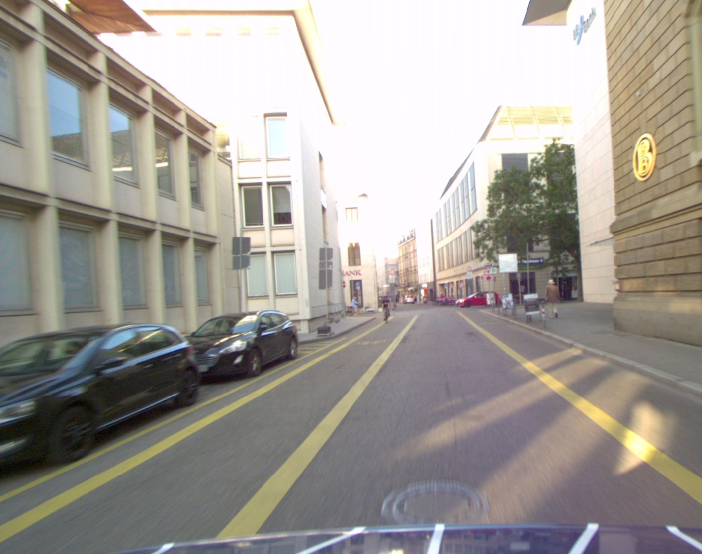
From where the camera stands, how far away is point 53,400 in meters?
5.57

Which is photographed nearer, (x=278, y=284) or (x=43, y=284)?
(x=43, y=284)

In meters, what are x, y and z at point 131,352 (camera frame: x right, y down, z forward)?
(-2.88, 1.06, 6.95)

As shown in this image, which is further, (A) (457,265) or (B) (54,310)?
(A) (457,265)

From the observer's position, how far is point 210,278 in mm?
19374

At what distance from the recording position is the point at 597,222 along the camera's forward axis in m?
27.0

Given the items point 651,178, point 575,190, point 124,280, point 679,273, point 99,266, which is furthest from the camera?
point 575,190

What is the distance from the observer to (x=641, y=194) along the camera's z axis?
11005 mm

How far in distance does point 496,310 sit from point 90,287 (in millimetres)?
22867

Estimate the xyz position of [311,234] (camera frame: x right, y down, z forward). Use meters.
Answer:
(-1.63, -2.08, 23.69)

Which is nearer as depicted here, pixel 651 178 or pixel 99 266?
pixel 651 178

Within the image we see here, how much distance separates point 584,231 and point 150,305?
88.7 feet

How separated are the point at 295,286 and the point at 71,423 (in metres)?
16.7

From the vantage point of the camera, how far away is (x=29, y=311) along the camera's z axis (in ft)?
38.0

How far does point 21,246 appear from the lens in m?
11.6

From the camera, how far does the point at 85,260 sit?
13341mm

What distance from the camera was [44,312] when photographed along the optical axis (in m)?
11.8

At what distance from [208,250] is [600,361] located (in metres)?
15.3

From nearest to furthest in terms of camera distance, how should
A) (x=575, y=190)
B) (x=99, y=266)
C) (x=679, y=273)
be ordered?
(x=679, y=273) < (x=99, y=266) < (x=575, y=190)

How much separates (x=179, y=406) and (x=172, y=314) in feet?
31.5

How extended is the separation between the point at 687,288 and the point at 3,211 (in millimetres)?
14801

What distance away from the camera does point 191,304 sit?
57.4 feet

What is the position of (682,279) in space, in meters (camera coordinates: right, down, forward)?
(7.58, 0.04, 9.01)
